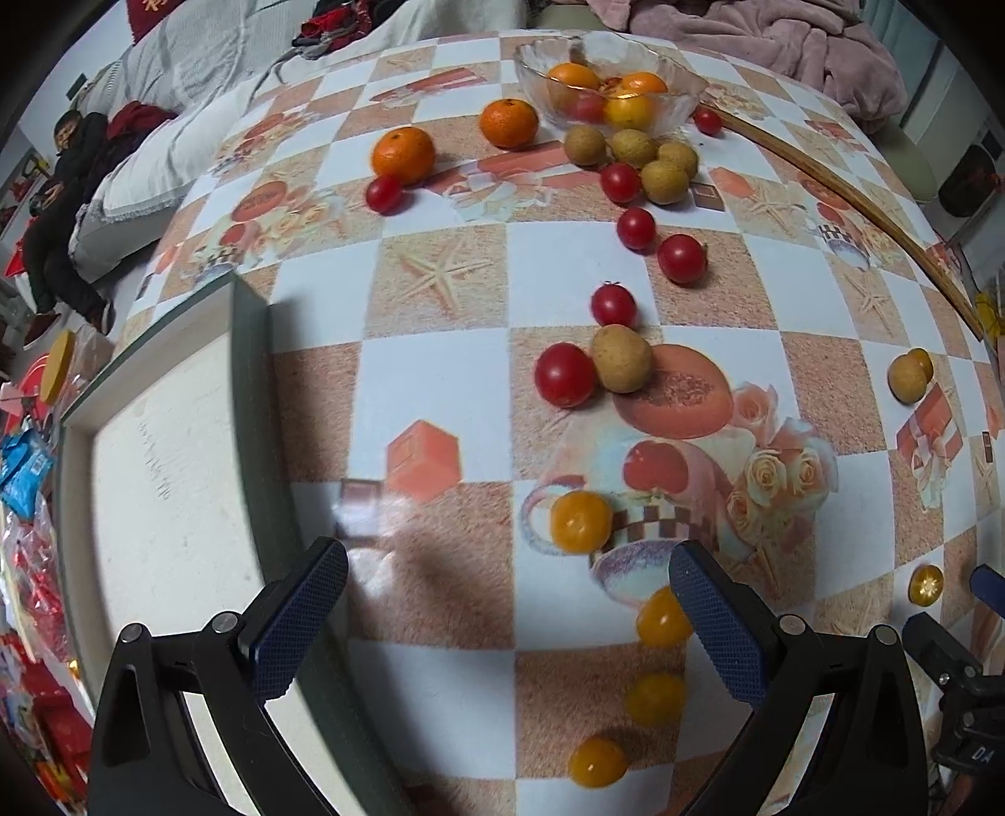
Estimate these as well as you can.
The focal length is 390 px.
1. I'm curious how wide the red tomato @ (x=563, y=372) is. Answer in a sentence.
My estimate is 23 millimeters.
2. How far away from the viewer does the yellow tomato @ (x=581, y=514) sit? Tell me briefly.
Somewhere near 119 millimeters.
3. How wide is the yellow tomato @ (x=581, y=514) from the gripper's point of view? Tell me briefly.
roughly 20 millimeters
